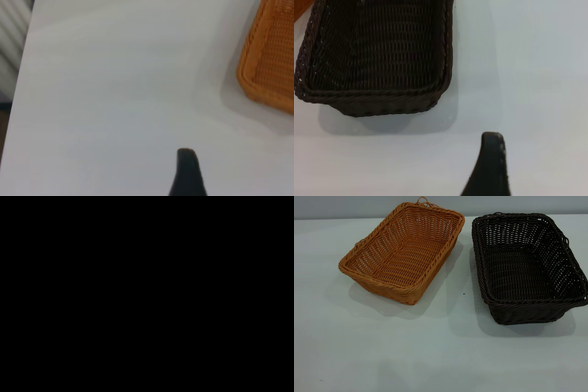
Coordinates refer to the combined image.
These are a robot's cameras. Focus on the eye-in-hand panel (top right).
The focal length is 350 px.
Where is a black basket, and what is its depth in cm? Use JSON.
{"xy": [377, 29], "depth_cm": 57.8}
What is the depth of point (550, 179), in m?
0.450
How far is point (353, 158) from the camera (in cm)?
46.5
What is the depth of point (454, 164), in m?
0.460
